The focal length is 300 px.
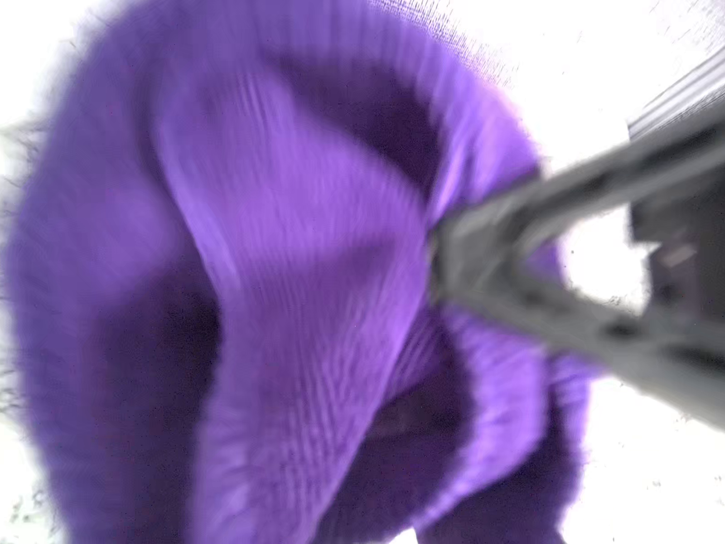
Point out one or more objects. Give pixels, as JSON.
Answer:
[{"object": "cloth", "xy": [279, 282]}]

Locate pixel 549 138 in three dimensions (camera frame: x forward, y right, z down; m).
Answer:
(0.487, 0.284, -0.192)

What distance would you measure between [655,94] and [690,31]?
0.111 m

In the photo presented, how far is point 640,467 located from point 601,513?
81mm

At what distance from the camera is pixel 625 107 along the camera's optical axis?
60.2 cm

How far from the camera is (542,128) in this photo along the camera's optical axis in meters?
0.487

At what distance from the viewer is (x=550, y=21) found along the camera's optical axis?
17.67 inches

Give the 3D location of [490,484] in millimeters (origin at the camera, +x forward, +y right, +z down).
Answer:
(74, 30, 47)

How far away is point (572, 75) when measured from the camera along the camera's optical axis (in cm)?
53.3

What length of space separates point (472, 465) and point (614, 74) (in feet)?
2.292

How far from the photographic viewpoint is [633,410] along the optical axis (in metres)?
0.372

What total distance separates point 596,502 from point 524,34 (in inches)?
22.13

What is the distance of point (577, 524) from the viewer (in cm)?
29.6

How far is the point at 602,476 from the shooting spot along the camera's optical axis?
32.4 cm

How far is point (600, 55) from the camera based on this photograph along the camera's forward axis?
500mm
